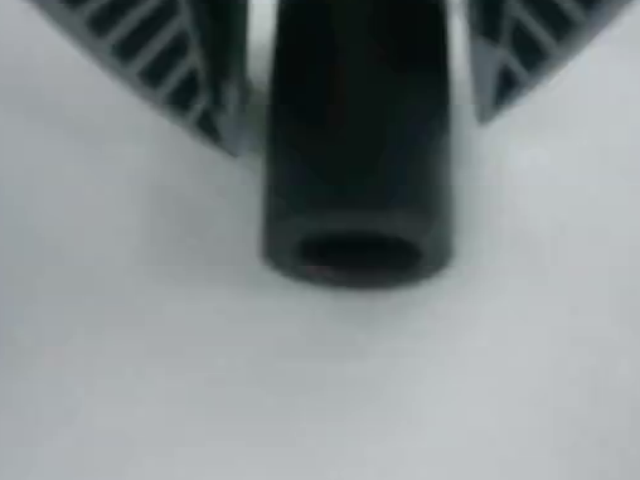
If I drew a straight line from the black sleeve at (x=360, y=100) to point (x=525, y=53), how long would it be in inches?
1.0 inches
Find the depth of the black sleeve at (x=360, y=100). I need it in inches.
3.5 inches
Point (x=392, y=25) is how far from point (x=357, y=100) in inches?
0.5 inches
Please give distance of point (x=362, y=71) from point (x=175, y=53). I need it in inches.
1.1 inches
